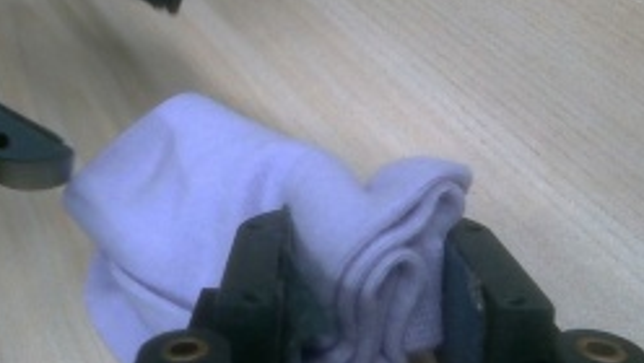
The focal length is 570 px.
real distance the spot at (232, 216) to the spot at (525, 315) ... 50mm.
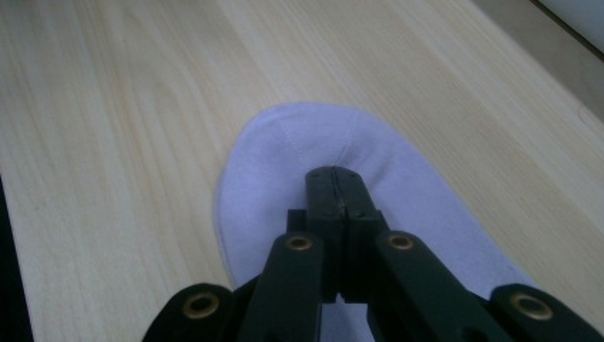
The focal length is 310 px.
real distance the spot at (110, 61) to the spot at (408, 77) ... 138mm.
